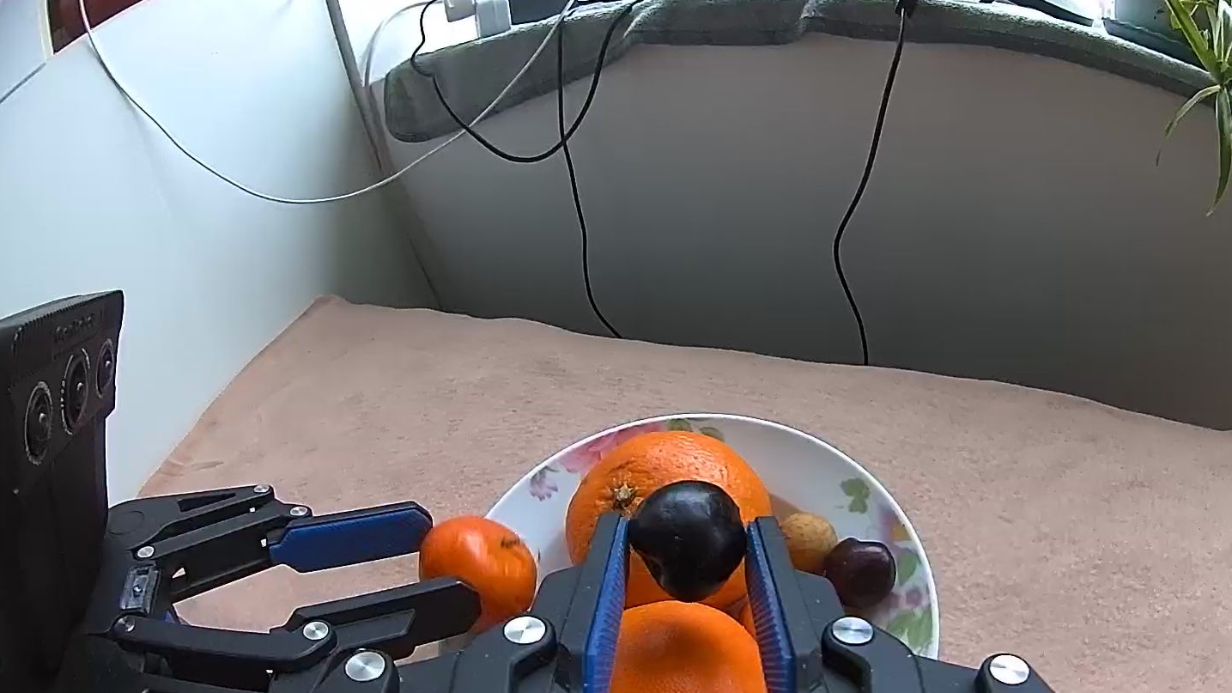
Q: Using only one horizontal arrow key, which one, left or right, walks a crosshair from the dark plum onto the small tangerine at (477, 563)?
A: Left
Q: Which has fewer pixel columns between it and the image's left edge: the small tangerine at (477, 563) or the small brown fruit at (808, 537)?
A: The small tangerine
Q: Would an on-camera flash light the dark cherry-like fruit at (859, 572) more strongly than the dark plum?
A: No
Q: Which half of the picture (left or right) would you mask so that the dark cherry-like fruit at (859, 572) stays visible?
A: Left
